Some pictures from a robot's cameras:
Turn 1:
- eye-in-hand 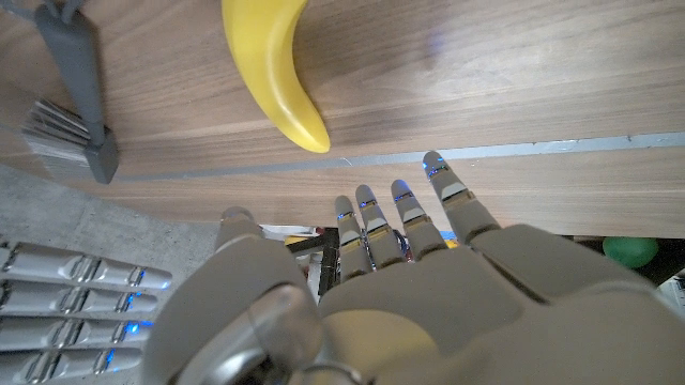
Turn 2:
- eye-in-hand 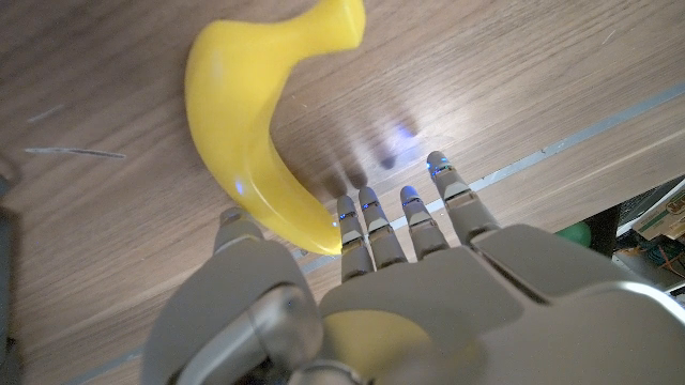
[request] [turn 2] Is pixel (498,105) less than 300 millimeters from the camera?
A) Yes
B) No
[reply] A) Yes
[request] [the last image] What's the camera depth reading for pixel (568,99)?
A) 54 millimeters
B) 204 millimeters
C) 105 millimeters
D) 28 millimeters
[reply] B) 204 millimeters
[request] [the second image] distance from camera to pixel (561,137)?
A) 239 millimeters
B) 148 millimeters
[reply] A) 239 millimeters
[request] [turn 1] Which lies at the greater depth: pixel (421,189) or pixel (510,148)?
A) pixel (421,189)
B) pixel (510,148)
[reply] A) pixel (421,189)
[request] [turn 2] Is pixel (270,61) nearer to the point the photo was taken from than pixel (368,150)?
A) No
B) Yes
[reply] B) Yes
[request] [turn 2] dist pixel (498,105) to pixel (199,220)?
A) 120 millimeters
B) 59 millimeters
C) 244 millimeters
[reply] C) 244 millimeters
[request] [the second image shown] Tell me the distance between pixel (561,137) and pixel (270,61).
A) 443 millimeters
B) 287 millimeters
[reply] B) 287 millimeters
